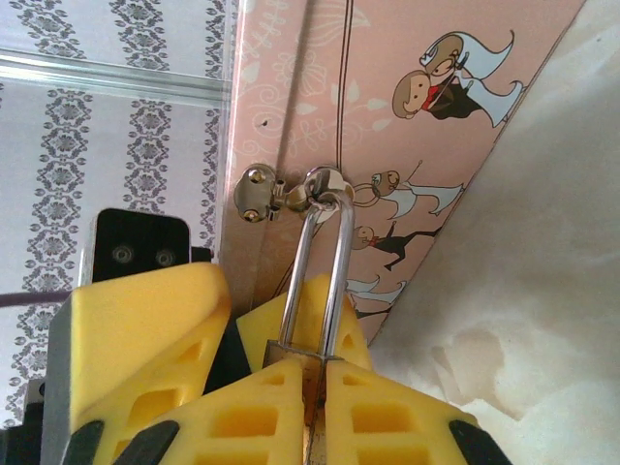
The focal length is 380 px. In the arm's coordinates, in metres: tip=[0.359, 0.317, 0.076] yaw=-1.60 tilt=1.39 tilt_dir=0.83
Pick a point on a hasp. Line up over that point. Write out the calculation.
Hasp: pixel (278, 191)
Spot straight below the gripper: (312, 380)
Error right in the picture ≈ -0.014 m
Error up in the picture ≈ 0.054 m
Picture right, in the arm's axes = (cos(yaw), sin(yaw)) = (cos(-1.60), sin(-1.60)) = (-0.029, -1.000)
Picture up, in the arm's axes = (-sin(yaw), cos(yaw)) = (1.000, -0.029)
Move = error right * picture right + error up * picture up = -0.014 * (-0.029, -1.000) + 0.054 * (1.000, -0.029) = (0.054, 0.012) m
New position = tip + move = (0.359, 0.317) + (0.054, 0.012) = (0.413, 0.329) m
Length of the move = sqrt(0.054^2 + 0.012^2) = 0.055 m
Already lined up (within 0.02 m)? 0.055 >= 0.02, so no
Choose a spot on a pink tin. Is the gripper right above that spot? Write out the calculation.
Pink tin: pixel (320, 58)
Spot straight below the gripper: (312, 380)
Error right in the picture ≈ 0.018 m
Error up in the picture ≈ 0.079 m
Picture right, in the arm's axes = (cos(yaw), sin(yaw)) = (cos(-1.60), sin(-1.60)) = (-0.029, -1.000)
Picture up, in the arm's axes = (-sin(yaw), cos(yaw)) = (1.000, -0.029)
Move = error right * picture right + error up * picture up = 0.018 * (-0.029, -1.000) + 0.079 * (1.000, -0.029) = (0.078, -0.020) m
New position = tip + move = (0.359, 0.317) + (0.078, -0.020) = (0.437, 0.297) m
Length of the move = sqrt(0.078^2 + (-0.020)^2) = 0.081 m
Lined up (within 0.02 m)? 0.081 >= 0.02, so no
